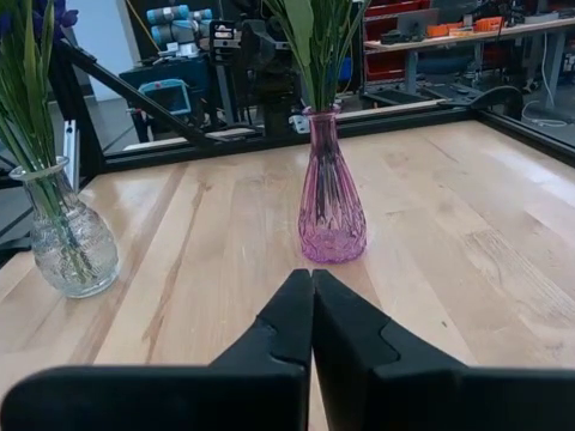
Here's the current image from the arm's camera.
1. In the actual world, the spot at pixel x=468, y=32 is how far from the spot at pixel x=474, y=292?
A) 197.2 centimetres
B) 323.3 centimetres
B)
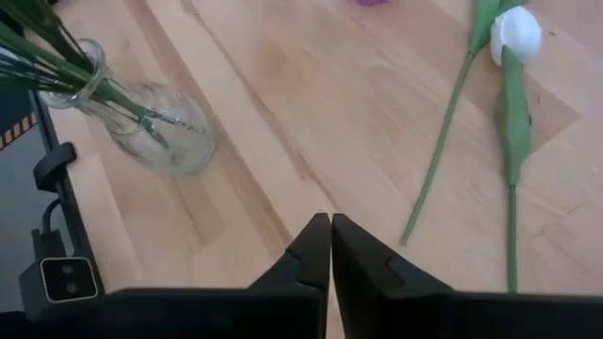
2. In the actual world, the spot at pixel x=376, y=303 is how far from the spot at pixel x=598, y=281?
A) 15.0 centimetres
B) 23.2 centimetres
B)
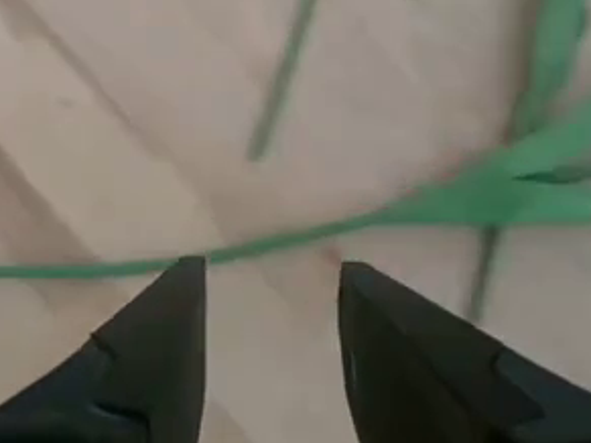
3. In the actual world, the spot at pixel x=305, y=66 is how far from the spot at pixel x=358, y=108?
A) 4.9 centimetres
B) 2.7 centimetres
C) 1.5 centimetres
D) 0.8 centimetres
B)
